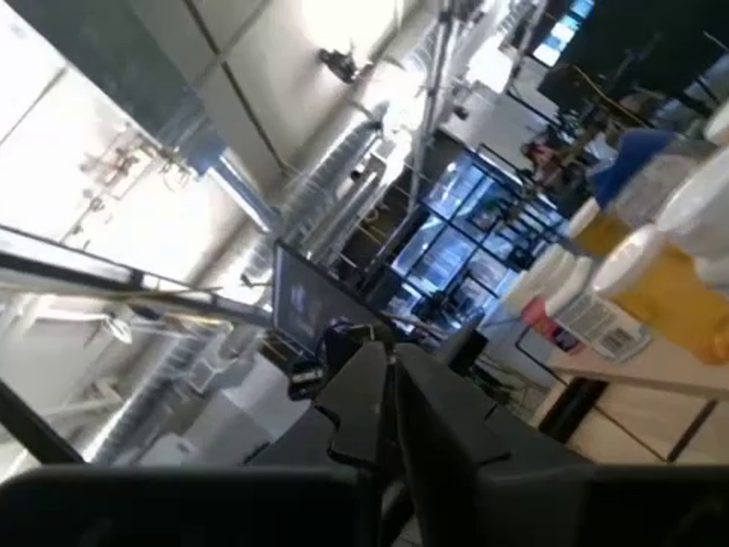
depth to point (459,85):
5.51 metres
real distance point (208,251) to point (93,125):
1.92 metres
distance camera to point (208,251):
4.45 metres
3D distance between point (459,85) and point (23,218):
4.48 metres
